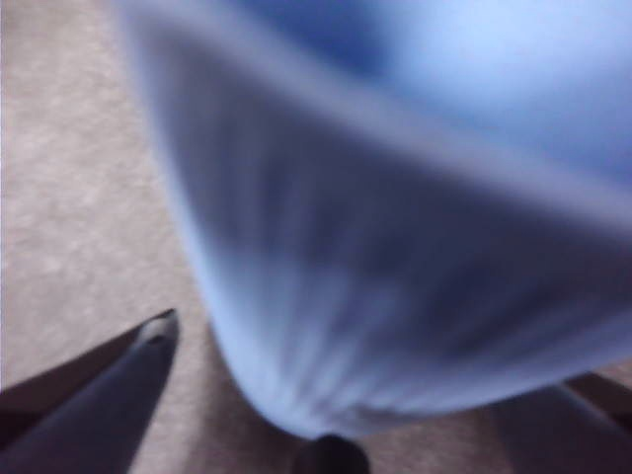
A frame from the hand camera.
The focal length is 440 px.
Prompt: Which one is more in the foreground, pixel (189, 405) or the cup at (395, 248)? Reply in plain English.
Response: Pixel (189, 405) and the cup at (395, 248) differ in depth, and the closer of them is the cup at (395, 248).

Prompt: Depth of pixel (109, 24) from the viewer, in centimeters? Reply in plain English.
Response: Pixel (109, 24) appears at a camera distance of 18.6cm.

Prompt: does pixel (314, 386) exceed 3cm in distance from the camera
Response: yes

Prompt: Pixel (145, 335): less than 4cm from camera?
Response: no

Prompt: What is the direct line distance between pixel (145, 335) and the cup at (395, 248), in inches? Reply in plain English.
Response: In the real scene, pixel (145, 335) and the cup at (395, 248) are separated by 3.0in, point to point.

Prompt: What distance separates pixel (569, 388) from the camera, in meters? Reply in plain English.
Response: From the viewpoint of this photo, pixel (569, 388) is 0.072m away.

